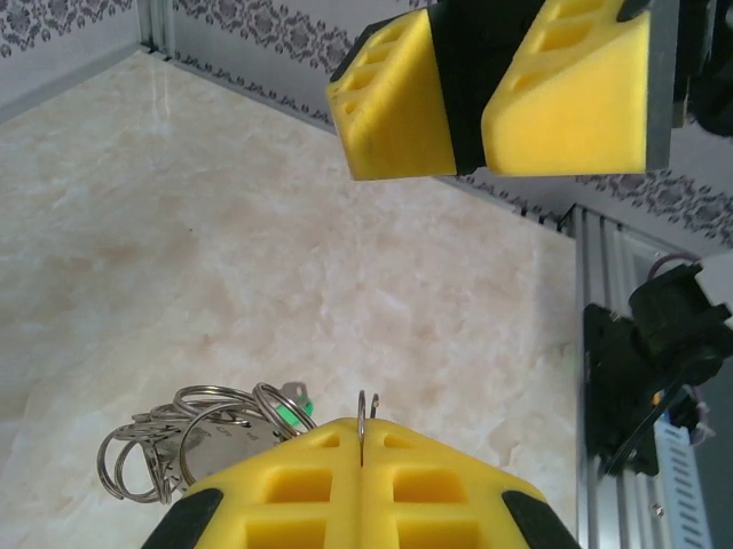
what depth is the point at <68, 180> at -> 48.0 centimeters
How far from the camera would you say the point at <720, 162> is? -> 59.9 centimeters
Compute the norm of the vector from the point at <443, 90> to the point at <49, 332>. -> 37.6 centimeters
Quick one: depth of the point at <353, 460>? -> 7.2 centimeters
